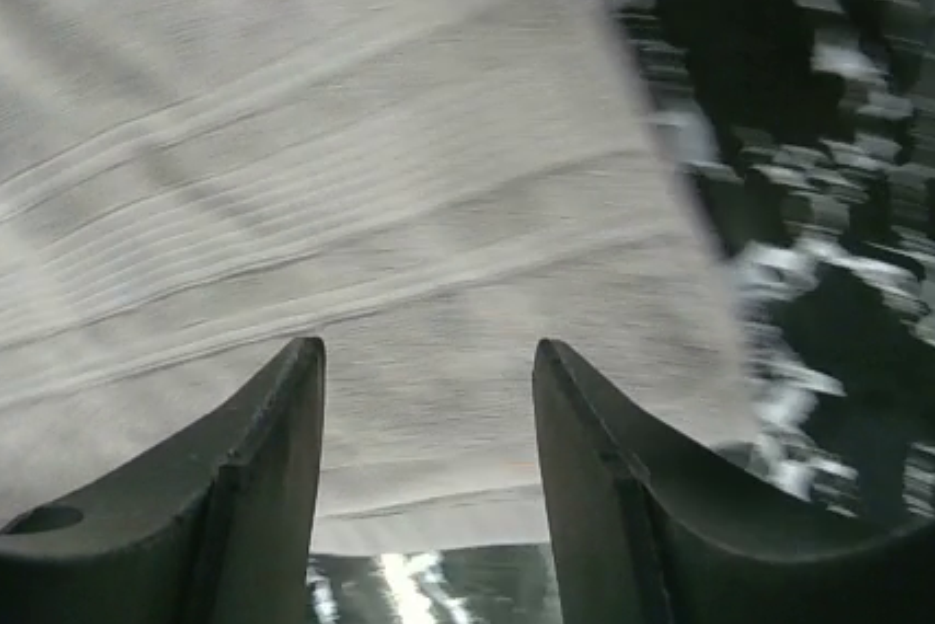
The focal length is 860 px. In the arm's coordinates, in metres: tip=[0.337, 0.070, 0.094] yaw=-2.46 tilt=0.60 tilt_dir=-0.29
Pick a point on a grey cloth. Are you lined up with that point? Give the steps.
Grey cloth: at (169, 42)
Spot straight below the gripper: (547, 208)
Offset right in the picture ≈ -0.109 m
Offset up in the picture ≈ 0.038 m
Picture right, in the arm's axes = (cos(yaw), sin(yaw)) = (cos(-2.46), sin(-2.46)) = (-0.777, -0.630)
Picture up, in the arm's axes = (-sin(yaw), cos(yaw)) = (0.630, -0.777)
Move = offset right * picture right + offset up * picture up = -0.109 * (-0.777, -0.630) + 0.038 * (0.630, -0.777) = (0.109, 0.039) m
New position = tip + move = (0.337, 0.070) + (0.109, 0.039) = (0.446, 0.109) m
Length of the move = sqrt(0.109^2 + 0.039^2) = 0.116 m
Lined up (within 0.02 m)? 0.116 >= 0.02, so no
